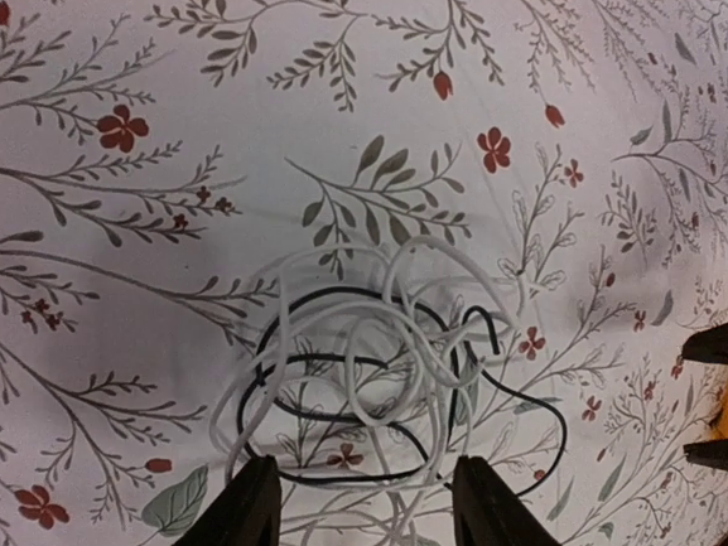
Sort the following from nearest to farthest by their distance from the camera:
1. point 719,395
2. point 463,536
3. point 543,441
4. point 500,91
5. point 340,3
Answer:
point 463,536, point 340,3, point 500,91, point 543,441, point 719,395

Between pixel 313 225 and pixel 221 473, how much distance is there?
0.281 ft

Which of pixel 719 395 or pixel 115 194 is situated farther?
pixel 719 395

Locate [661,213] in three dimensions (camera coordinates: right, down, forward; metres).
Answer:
(0.166, -0.032, 0.199)

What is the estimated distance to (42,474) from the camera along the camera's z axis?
0.334ft

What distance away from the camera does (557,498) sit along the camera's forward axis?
0.609 feet

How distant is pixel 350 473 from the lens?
5.56 inches

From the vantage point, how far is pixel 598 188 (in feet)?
0.576

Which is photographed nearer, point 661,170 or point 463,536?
point 463,536

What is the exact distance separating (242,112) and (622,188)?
0.176m

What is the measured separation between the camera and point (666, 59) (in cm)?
19.9

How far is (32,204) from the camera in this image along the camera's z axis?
9.8 centimetres

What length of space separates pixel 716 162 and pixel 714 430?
0.221 metres

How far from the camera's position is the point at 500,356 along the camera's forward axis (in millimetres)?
161

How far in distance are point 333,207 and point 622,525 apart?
0.279 metres

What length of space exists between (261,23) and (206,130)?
4.0cm

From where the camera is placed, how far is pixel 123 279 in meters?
0.110

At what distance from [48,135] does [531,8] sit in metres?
0.192

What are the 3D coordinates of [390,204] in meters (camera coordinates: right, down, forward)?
(0.009, -0.022, 0.138)

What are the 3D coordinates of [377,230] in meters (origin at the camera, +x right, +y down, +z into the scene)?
(0.004, -0.014, 0.137)

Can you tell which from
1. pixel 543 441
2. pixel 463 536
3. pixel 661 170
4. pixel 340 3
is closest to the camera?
pixel 463 536

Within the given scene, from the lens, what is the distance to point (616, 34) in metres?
0.178
